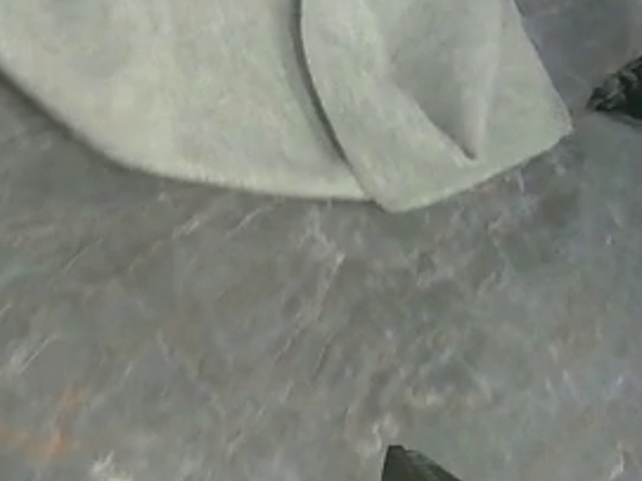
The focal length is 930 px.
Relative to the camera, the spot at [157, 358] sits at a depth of 0.375m.
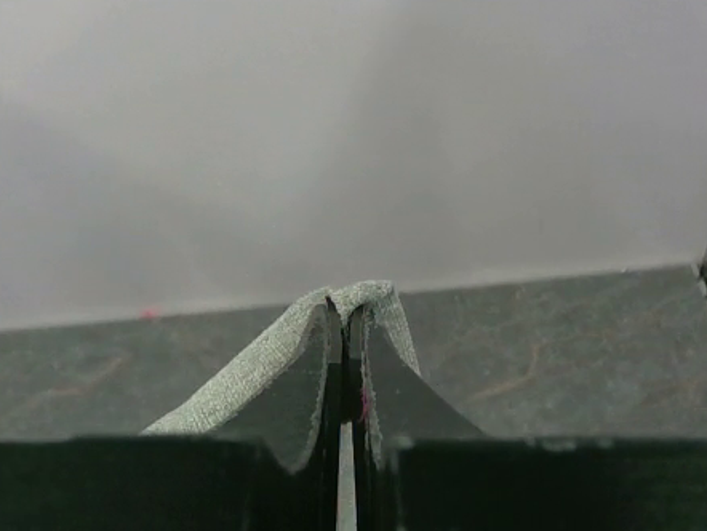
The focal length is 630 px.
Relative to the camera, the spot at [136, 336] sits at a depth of 0.895m.
